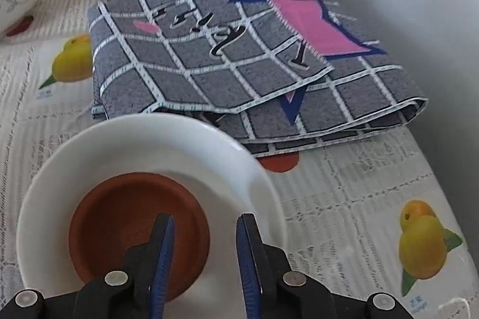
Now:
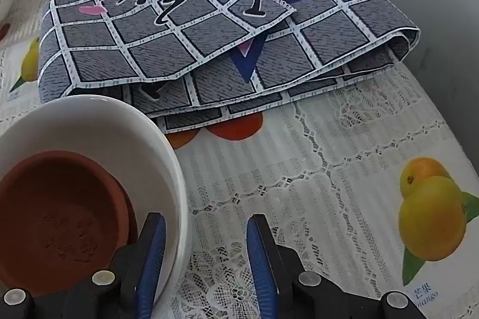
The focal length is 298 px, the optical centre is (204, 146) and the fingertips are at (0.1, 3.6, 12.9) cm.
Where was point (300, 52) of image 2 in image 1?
[334, 106]
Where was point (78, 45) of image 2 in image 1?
[147, 61]
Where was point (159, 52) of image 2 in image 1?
[219, 85]
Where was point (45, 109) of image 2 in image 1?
[130, 121]
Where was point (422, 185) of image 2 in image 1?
[416, 221]
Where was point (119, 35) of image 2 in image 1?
[180, 59]
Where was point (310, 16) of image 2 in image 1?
[343, 75]
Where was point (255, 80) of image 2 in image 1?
[298, 124]
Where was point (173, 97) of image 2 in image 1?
[231, 128]
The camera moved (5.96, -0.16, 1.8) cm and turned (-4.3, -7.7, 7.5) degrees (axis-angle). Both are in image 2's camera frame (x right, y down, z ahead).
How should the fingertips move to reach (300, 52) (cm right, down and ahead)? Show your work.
Match in image 1: (334, 106)
Lens distortion: too large to triangulate
Depth ~ 17.1 cm
Right of the camera ~ 5.9 cm
Down from the camera ~ -5.8 cm
Offset = (right, down, depth) - fingertips = (5.9, -5.8, 17.1) - (0.1, 3.6, 12.9) = (5.8, -9.4, 4.2) cm
Between the fingers? no
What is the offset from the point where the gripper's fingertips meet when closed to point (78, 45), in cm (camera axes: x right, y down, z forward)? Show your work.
Match in image 1: (147, 61)
Lens distortion: too large to triangulate
Depth ~ 17.0 cm
Right of the camera ~ -8.0 cm
Down from the camera ~ -6.4 cm
Offset = (right, down, depth) - fingertips = (-8.0, -6.4, 17.0) - (0.1, 3.6, 12.9) = (-8.1, -10.0, 4.1) cm
Between the fingers? no
